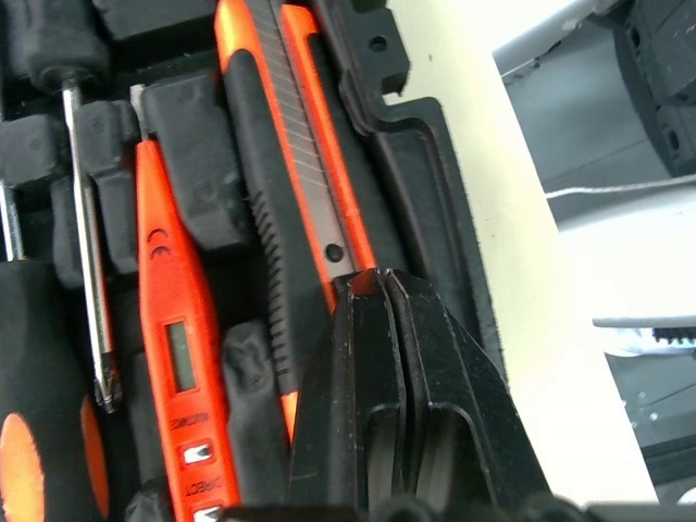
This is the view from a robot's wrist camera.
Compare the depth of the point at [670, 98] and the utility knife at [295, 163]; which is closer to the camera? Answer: The utility knife at [295, 163] is the nearer one.
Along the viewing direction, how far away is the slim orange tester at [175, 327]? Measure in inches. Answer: It's about 4.2 inches away.
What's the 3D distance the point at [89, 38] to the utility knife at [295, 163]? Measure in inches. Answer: 2.9 inches
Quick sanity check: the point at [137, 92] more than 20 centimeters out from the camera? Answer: No
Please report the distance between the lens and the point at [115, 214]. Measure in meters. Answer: 0.115 meters from the camera.
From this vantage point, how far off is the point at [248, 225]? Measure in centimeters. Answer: 11.4 centimeters, roughly.
